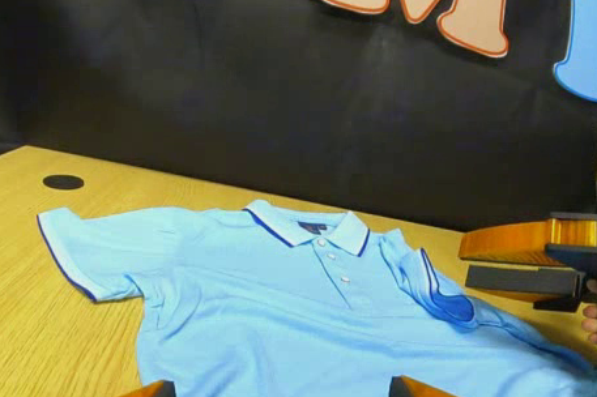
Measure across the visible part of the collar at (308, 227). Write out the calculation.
Actual size ~ 14.8 cm
Edges: (256, 220), (368, 236)
Size in pixels = sqrt((368 - 256)**2 + (236 - 220)**2) = 113 px
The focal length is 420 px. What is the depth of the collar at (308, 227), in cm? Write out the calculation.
Distance = focal length * actual size / size in pixels = 420 * 14.8 / 113 = 55.0 cm
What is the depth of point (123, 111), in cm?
55.6
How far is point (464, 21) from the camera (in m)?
0.535
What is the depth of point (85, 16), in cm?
48.6
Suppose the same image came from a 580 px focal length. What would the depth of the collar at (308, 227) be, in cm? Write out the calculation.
Distance = focal length * actual size / size in pixels = 580 * 14.8 / 113 = 76.0 cm
